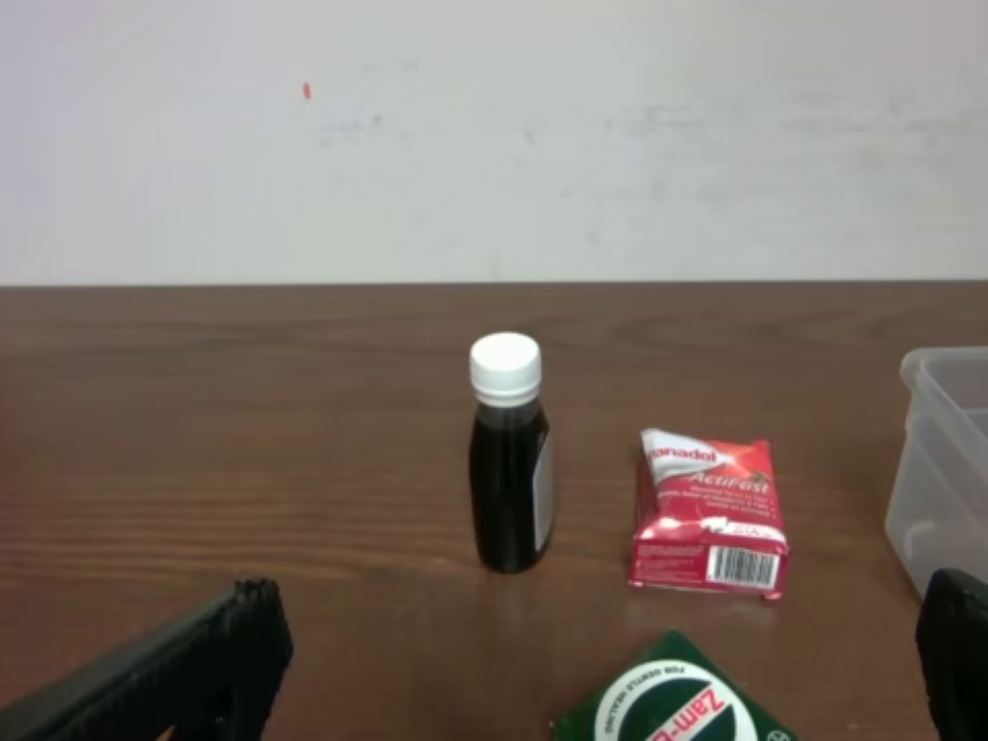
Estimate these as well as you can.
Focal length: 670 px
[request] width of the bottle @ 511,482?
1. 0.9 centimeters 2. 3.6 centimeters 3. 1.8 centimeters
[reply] 2
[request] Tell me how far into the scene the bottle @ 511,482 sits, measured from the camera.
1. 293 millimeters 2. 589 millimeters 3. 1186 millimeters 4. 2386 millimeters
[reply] 1
